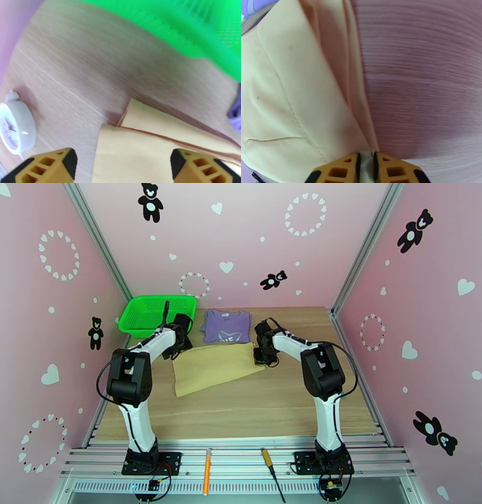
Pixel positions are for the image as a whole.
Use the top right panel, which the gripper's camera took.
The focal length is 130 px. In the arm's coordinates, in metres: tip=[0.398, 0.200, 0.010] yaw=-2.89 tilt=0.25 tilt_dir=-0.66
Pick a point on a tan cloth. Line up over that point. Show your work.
Tan cloth: at (301, 90)
Going straight down, the gripper lands at: (368, 157)
Error right in the picture ≈ -0.045 m
Error up in the picture ≈ 0.053 m
Picture right, in the arm's axes = (cos(yaw), sin(yaw)) = (cos(-2.89), sin(-2.89)) = (-0.969, -0.249)
Picture up, in the arm's axes = (-sin(yaw), cos(yaw)) = (0.249, -0.969)
Move = error right × picture right + error up × picture up = -0.045 × (-0.969, -0.249) + 0.053 × (0.249, -0.969) = (0.057, -0.040) m
New position = tip + move = (0.398, 0.200) + (0.057, -0.040) = (0.455, 0.160) m
Distance to move = √(0.057² + (-0.040)²) = 0.070 m
Lined up before moving (within 0.02 m)? 0.070 ≥ 0.02, so no
